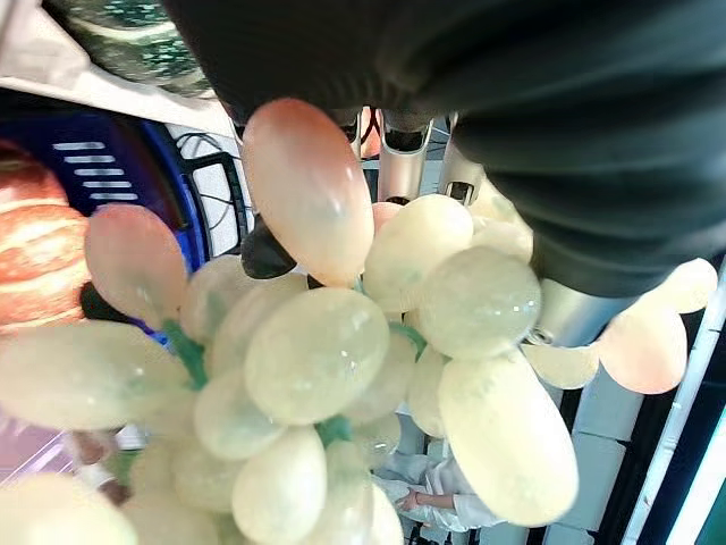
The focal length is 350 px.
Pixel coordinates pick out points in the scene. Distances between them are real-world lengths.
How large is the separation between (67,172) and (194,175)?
0.121 metres

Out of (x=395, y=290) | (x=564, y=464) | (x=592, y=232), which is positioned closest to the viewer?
(x=592, y=232)

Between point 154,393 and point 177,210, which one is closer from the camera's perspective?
point 154,393

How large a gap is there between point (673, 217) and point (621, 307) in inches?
1.35

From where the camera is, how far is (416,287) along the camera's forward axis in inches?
4.01

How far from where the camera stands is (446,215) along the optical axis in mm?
105

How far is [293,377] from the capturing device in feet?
0.276

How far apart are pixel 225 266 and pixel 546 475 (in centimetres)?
10.0

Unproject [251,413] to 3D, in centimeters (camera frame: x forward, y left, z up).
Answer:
(9.1, 3.0, -3.1)

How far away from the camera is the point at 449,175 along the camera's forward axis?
0.430 feet

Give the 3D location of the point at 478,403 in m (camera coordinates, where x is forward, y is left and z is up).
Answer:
(0.089, -0.028, -0.028)

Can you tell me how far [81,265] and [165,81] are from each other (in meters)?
0.197

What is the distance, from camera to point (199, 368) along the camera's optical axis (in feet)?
0.258

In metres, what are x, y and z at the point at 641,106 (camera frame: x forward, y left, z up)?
(0.043, -0.033, 0.023)

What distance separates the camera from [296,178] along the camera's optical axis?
0.074 m

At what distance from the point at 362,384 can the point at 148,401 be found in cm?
4.6

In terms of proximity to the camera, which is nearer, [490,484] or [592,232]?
[592,232]

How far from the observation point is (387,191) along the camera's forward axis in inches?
5.99

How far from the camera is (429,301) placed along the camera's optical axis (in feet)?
0.312

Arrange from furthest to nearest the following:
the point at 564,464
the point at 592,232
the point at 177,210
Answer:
the point at 177,210
the point at 564,464
the point at 592,232

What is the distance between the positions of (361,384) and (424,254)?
0.132 feet

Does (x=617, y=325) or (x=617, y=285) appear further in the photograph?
(x=617, y=325)

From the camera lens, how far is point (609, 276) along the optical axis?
72 mm
